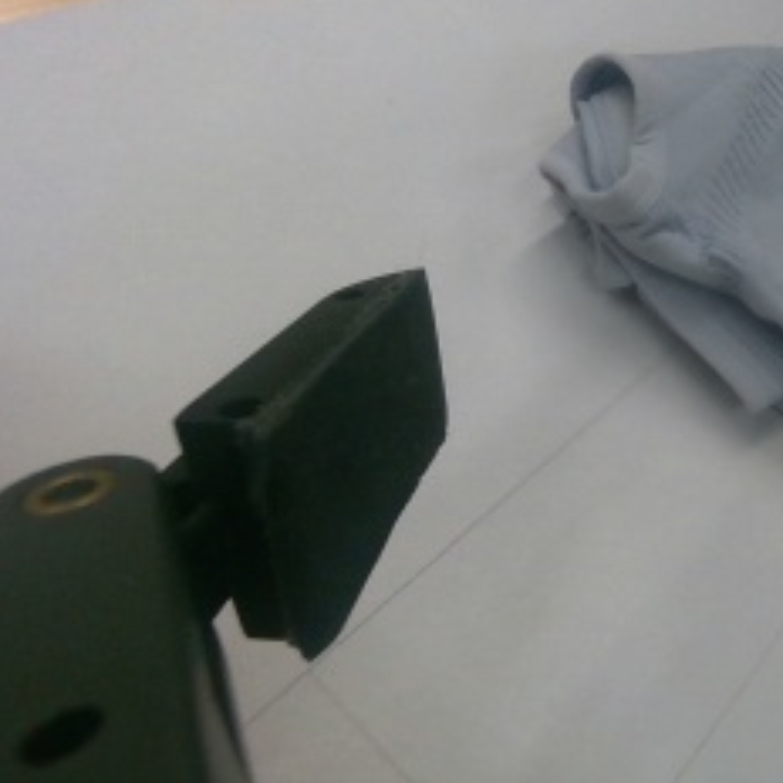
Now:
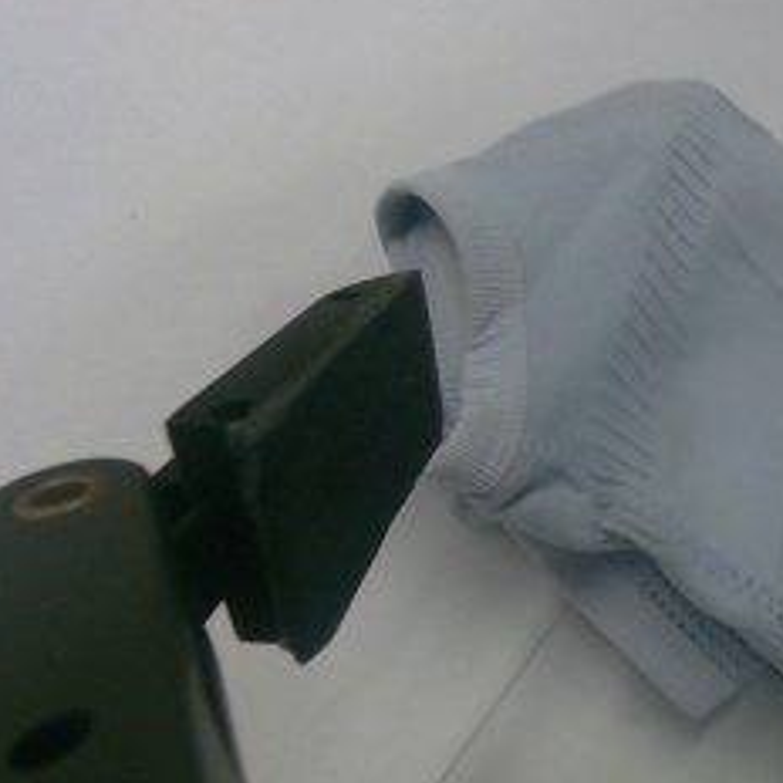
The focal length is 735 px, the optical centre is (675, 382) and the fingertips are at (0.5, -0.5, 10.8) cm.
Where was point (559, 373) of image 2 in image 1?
[686, 169]
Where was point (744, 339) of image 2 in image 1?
out of view
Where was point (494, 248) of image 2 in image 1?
[654, 91]
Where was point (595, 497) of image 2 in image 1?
[701, 244]
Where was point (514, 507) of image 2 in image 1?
[651, 238]
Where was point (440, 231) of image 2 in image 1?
[621, 80]
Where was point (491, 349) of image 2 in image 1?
[647, 145]
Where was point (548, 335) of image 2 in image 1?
[681, 147]
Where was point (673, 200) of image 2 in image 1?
[761, 99]
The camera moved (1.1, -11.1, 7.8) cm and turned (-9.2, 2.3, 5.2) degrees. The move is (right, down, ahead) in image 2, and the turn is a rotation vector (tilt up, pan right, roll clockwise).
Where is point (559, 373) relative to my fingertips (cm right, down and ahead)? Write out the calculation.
Match in image 1: (686, 169)
Lens distortion: small
Without the rotation = (686, 169) rotated by (9.2, -2.3, -5.2) degrees = (630, 35)
Shift in y = 35 − 373 = -338 px
Pixels from centre = 35 − 382 = -347 px
Depth = (focal length × move down − pixels from centre × move ahead) / shift = (735 × (-11.1) − (-347) × 7.8) / (-338) = (-8158.5 − (-2706.6)) / (-338) = -5451.9 / (-338) = 16.1 cm
Right of the camera = (x − centre x) × depth / focal length = (559 − 675) × 16.1 / 735 = -2.5 cm
Down from the camera = (y − centre y) × depth / focal length = (373 − 382) × 16.1 / 735 = -0.2 cm
Offset = (right, down, depth) − fingertips = (-2.5, -0.2, 16.1) − (0.5, -0.5, 10.8) = (-3.0, 0.3, 5.3) cm
Between the fingers? no
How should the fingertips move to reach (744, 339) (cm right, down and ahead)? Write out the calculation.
Match in image 1: out of view, so can't triangulate
Depth ≈ 19.8 cm
Right of the camera = (x − centre x) × depth / focal length = (744 − 675) × 19.8 / 735 = 1.9 cm
Down from the camera = (y − centre y) × depth / focal length = (339 − 382) × 19.8 / 735 = -1.2 cm
Offset = (right, down, depth) − fingertips = (1.9, -1.2, 19.8) − (0.5, -0.5, 10.8) = (1.4, -0.7, 9.0) cm
Between the fingers? no
